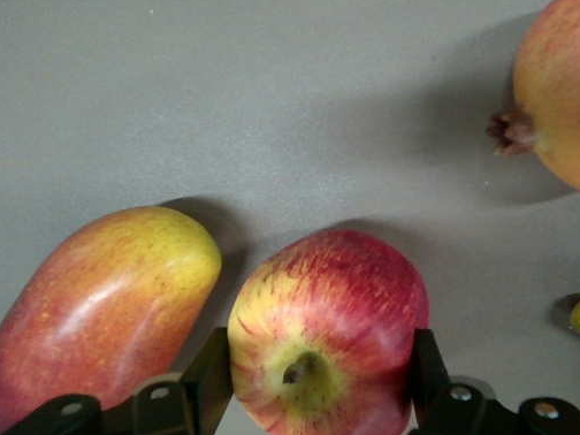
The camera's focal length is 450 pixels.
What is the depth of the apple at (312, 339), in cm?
14.4
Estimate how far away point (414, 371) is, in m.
0.139
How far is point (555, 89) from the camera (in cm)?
12.8
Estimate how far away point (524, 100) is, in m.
0.142
